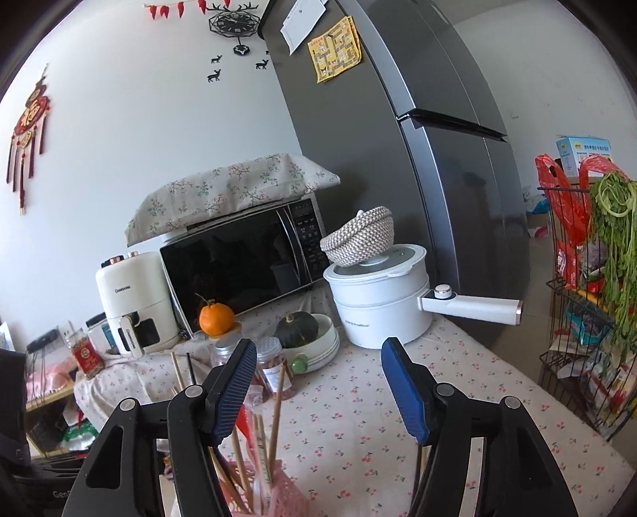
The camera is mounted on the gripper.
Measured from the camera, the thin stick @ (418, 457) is 239 mm away.
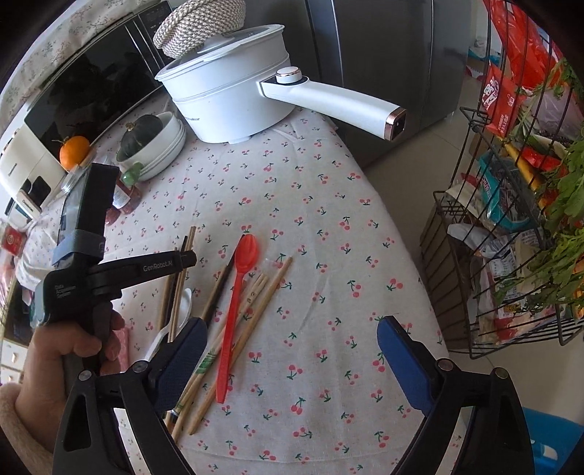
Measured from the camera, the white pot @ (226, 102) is 271 mm away.
